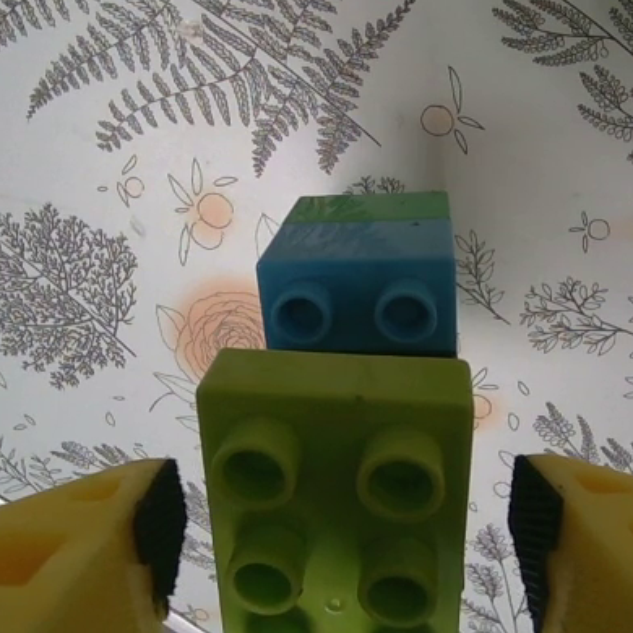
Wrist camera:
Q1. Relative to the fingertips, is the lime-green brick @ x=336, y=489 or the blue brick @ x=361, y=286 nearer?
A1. I'd say the lime-green brick.

